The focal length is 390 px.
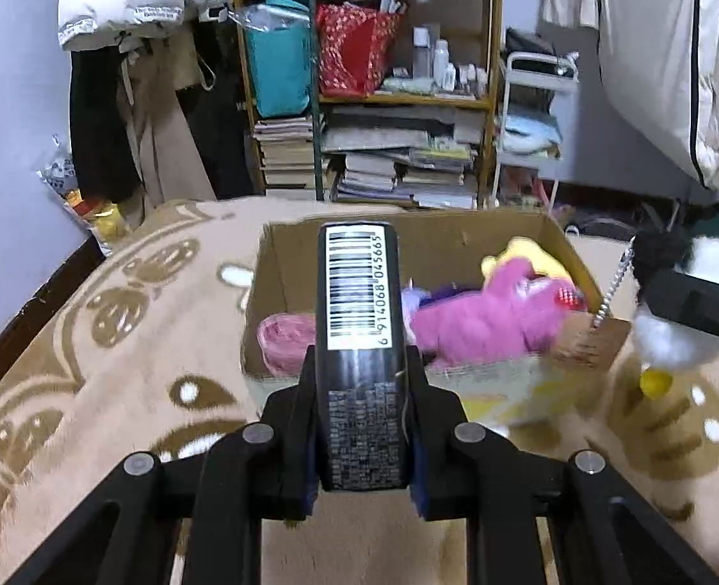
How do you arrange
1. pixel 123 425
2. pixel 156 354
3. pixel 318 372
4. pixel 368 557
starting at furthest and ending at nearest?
pixel 156 354 > pixel 123 425 > pixel 368 557 > pixel 318 372

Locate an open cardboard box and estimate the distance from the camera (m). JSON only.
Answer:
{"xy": [561, 242], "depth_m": 0.293}

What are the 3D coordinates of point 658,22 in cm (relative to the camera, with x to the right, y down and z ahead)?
(61.1, -52.6, 47.7)

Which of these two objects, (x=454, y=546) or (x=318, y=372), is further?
(x=454, y=546)

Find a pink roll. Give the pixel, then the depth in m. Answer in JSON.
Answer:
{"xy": [282, 338], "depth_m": 0.191}

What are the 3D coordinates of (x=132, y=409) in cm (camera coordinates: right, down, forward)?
(-19.9, 10.7, 29.7)

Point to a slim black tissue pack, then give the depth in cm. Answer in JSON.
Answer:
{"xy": [362, 351], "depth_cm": 8.4}

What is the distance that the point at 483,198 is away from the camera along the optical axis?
1.096 meters

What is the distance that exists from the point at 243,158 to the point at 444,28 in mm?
740

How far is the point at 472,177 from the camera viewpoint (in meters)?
1.110

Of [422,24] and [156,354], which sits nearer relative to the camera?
[156,354]

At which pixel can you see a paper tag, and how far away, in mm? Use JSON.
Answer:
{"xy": [593, 341], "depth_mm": 191}

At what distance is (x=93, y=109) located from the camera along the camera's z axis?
0.766m

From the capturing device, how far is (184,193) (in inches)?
42.34

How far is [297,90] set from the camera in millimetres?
923

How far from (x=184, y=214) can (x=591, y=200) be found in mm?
1367

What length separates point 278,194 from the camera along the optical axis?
1.160 m

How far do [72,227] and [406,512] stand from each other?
1.278 m

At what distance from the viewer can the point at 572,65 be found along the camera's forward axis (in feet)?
2.448

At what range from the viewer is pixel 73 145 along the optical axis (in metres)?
0.807

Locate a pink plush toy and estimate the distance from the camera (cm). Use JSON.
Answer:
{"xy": [484, 319], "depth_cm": 21.9}

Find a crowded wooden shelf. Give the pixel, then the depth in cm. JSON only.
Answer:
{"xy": [369, 95], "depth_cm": 94.8}

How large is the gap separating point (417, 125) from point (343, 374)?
43.42 inches
